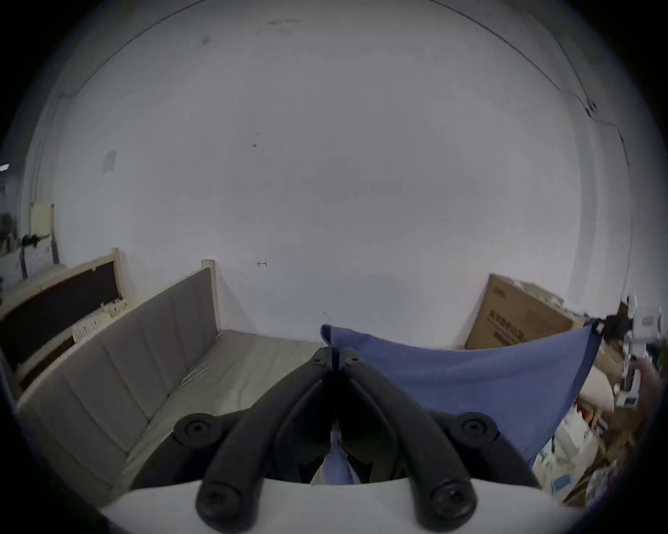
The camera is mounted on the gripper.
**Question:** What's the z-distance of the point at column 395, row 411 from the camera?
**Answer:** The point at column 395, row 411 sits about 5.5 cm away.

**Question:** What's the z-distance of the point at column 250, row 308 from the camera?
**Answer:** The point at column 250, row 308 sits about 95.7 cm away.

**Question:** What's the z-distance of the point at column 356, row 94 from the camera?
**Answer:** The point at column 356, row 94 sits about 68.4 cm away.

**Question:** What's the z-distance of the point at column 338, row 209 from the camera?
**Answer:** The point at column 338, row 209 sits about 83.8 cm away.

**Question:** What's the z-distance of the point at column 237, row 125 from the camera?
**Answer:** The point at column 237, row 125 sits about 70.8 cm away.

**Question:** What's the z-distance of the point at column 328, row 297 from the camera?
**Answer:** The point at column 328, row 297 sits about 94.4 cm away.

